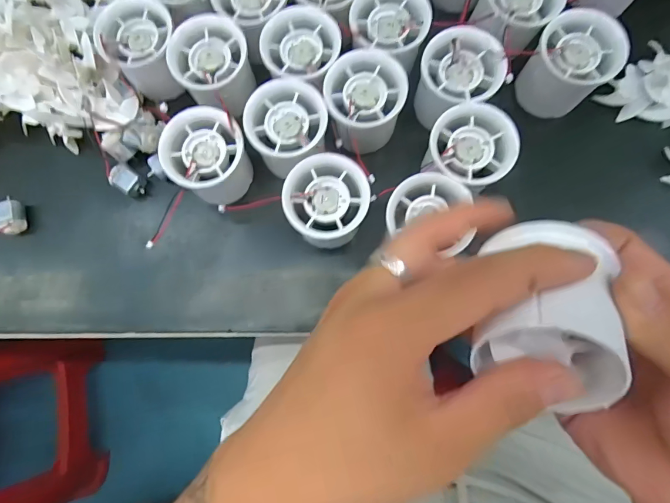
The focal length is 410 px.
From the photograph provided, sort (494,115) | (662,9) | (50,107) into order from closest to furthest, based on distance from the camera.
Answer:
(494,115) < (50,107) < (662,9)

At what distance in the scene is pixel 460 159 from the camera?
0.278 metres

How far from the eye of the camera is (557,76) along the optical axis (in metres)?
0.284

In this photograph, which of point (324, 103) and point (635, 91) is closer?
point (324, 103)

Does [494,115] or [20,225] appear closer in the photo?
[494,115]

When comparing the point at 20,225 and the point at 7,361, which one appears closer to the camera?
the point at 20,225

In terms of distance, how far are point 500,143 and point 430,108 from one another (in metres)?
0.060

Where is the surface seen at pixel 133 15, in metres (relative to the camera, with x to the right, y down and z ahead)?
(-0.149, -0.175, 0.298)

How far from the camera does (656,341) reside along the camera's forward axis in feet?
0.484

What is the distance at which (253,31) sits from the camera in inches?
11.77

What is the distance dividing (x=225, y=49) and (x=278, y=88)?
0.053 m

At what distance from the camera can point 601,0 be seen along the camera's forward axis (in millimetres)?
331

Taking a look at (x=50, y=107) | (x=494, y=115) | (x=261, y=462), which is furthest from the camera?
(x=50, y=107)

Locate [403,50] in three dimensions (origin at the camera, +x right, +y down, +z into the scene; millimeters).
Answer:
(49, -144, 293)

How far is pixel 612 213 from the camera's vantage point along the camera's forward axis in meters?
0.340

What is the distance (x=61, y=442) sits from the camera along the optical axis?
2.812 feet

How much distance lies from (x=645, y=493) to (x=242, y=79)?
33.4 cm

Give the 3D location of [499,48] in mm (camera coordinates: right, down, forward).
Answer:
(112, -138, 280)

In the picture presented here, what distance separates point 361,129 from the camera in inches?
11.02

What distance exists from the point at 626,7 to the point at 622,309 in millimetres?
306

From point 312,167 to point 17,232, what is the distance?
0.785 feet

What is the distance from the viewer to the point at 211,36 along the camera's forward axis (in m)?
0.294
